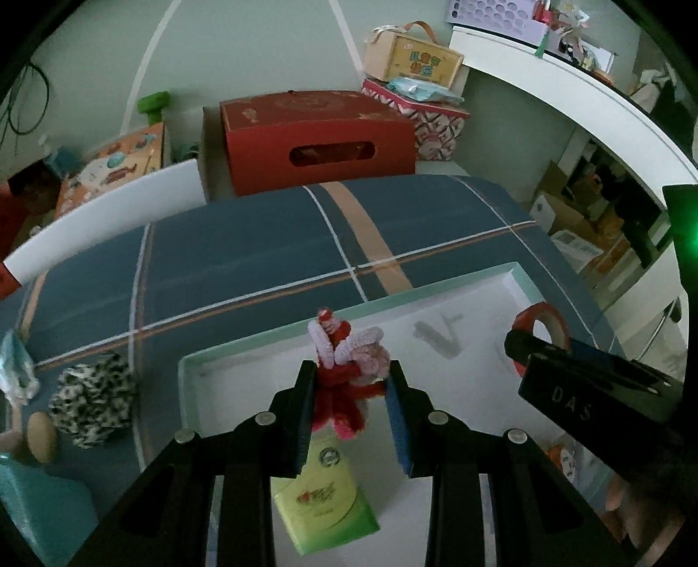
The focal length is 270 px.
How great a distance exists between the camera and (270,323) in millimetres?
193

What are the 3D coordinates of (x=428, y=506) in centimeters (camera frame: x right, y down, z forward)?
(5.2, 13.2, 12.9)

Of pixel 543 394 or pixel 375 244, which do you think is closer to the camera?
pixel 543 394

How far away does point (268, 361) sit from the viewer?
0.565 ft

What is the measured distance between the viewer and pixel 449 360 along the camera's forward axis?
0.622 feet

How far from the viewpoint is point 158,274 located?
0.667 ft

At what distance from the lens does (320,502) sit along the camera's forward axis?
109 mm

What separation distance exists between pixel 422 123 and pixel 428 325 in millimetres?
477

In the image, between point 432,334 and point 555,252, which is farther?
point 555,252

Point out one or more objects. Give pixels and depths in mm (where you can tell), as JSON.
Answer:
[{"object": "teal soft toy", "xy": [39, 510]}, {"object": "black-and-white patterned scrunchie", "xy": [92, 399]}, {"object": "yellow-green paper packet", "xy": [325, 506], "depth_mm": 108}]

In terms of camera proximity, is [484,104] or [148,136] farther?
[484,104]

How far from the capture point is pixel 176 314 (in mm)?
184

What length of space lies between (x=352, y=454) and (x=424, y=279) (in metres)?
0.158

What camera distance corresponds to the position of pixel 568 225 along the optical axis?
43.8 cm

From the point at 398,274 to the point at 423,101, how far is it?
0.441m

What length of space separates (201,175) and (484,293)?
1.156 feet

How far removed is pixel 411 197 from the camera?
0.311 metres

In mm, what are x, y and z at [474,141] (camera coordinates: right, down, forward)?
(476, -598, 799)
